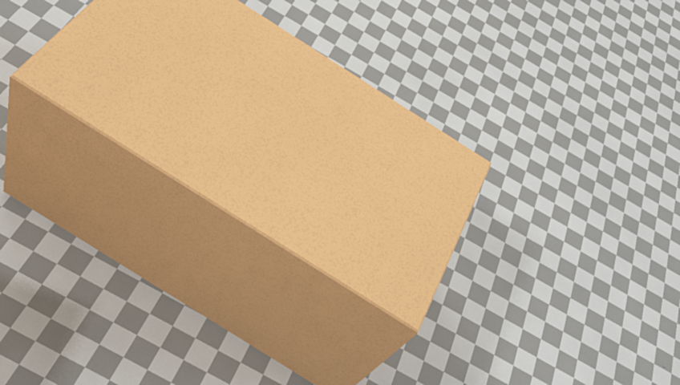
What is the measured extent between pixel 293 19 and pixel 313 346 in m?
0.232

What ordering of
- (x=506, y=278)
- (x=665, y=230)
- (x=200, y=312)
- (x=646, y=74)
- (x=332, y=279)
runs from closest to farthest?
(x=332, y=279), (x=200, y=312), (x=506, y=278), (x=665, y=230), (x=646, y=74)

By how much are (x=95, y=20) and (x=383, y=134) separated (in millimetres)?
133

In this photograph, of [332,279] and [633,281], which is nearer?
[332,279]

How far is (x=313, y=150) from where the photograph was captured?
347 mm

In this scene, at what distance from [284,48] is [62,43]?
97mm

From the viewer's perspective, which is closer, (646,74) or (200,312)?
(200,312)

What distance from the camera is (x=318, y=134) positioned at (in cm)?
35.2

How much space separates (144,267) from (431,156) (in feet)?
0.467

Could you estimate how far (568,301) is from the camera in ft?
1.557

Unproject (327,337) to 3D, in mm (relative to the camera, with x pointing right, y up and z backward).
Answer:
(-5, -63, -352)

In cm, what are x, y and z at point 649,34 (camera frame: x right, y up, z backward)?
(24.7, 12.6, -64.6)

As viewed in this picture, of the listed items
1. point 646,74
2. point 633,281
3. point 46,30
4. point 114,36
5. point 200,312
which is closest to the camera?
point 114,36

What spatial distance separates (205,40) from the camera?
356mm

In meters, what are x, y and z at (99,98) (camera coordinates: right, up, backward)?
(-0.096, 0.037, -0.321)

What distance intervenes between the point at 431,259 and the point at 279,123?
0.087m

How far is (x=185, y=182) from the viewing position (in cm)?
31.6

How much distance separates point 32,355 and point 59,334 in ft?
0.048

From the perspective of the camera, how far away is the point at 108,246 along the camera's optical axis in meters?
0.377

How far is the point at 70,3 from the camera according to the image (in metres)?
0.453

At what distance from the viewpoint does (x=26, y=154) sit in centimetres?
34.9

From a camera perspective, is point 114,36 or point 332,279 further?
point 114,36

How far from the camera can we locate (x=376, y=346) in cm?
34.1
